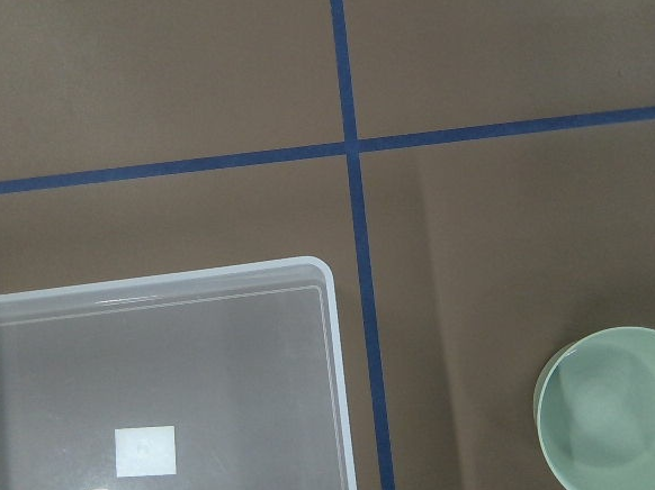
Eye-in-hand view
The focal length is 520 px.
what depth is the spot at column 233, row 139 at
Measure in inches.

approximately 15.8 in

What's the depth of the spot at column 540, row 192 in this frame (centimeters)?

approximately 38.4 cm

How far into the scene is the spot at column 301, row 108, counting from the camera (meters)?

approximately 0.400 m

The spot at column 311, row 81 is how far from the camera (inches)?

approximately 15.8 in

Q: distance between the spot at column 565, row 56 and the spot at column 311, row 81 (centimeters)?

approximately 19.3 cm

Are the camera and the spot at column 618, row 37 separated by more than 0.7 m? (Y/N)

N

